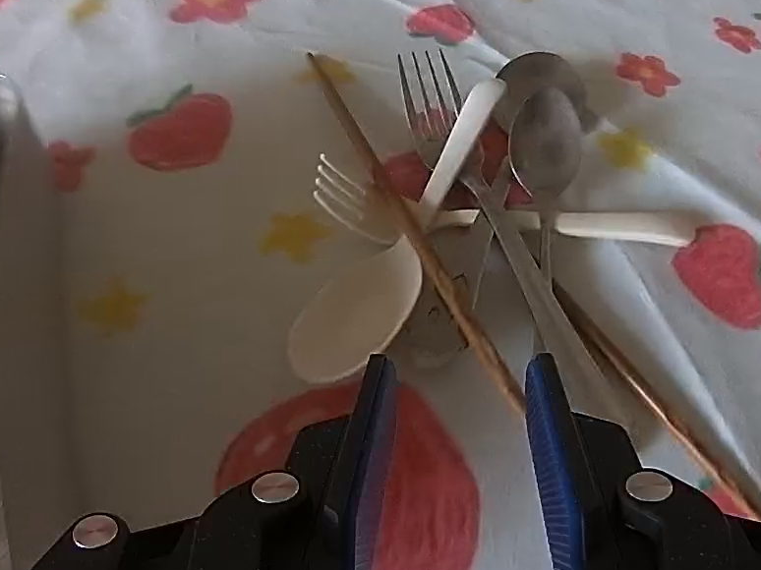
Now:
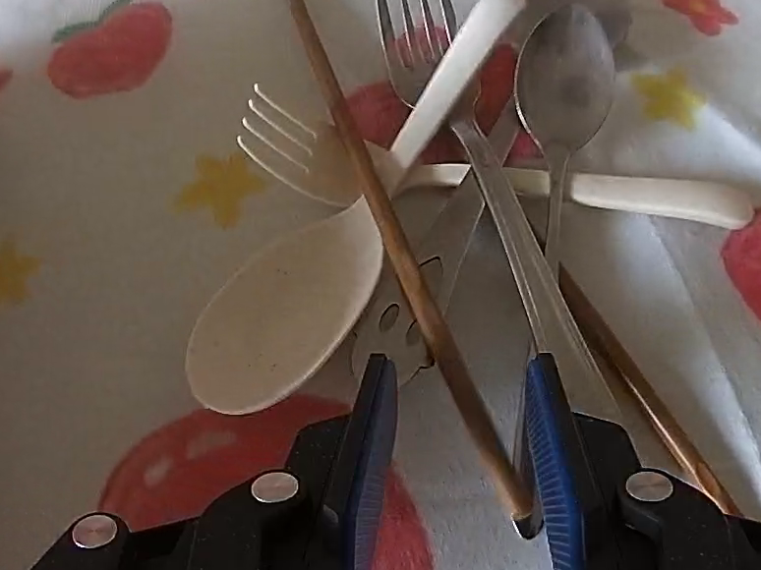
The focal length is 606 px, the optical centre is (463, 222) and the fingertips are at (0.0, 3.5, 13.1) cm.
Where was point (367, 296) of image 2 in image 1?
[412, 304]
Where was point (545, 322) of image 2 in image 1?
[545, 323]
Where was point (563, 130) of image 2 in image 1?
[547, 180]
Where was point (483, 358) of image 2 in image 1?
[506, 341]
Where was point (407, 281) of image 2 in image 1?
[444, 290]
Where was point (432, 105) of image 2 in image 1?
[447, 165]
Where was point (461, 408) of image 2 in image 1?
[493, 376]
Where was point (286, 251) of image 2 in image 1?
[352, 277]
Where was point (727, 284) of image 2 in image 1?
[678, 285]
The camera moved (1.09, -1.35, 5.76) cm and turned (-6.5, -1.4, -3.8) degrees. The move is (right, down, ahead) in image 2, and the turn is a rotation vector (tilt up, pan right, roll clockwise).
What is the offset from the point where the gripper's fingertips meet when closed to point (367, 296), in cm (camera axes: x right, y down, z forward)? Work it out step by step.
Match in image 1: (412, 304)
Lens distortion: small
Without the rotation = (412, 304) rotated by (6.5, 1.4, 3.8) degrees = (424, 232)
Disparity in y = 232 - 296 = -64 px
Pixels from centre = 232 - 222 = 10 px
Depth = (focal length · move down - pixels from centre · move ahead) / disparity = (606 · (-1.35) - 10 · 5.76) / (-64) = (-818.1 - 57.6) / (-64) = -875.7 / (-64) = 13.7 cm
Right of the camera = (x - centre x) · depth / focal length = (367 - 463) · 13.7 / 606 = -2.2 cm
Down from the camera = (y - centre y) · depth / focal length = (296 - 222) · 13.7 / 606 = 1.7 cm
Offset = (right, down, depth) - fingertips = (-2.2, 1.7, 13.7) - (0.0, 3.5, 13.1) = (-2.2, -1.8, 0.6) cm
If I closed now, would that point be between the fingertips? maybe
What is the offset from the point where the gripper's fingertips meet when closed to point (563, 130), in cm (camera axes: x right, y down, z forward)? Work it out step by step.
Match in image 1: (547, 180)
Lens distortion: too large to triangulate
Depth by eye ≈ 16.9 cm
Right of the camera = (x - centre x) · depth / focal length = (563 - 463) · 16.9 / 606 = 2.8 cm
Down from the camera = (y - centre y) · depth / focal length = (130 - 222) · 16.9 / 606 = -2.6 cm
Offset = (right, down, depth) - fingertips = (2.8, -2.6, 16.9) - (0.0, 3.5, 13.1) = (2.8, -6.1, 3.8) cm
If I closed now, would that point be between the fingertips? no
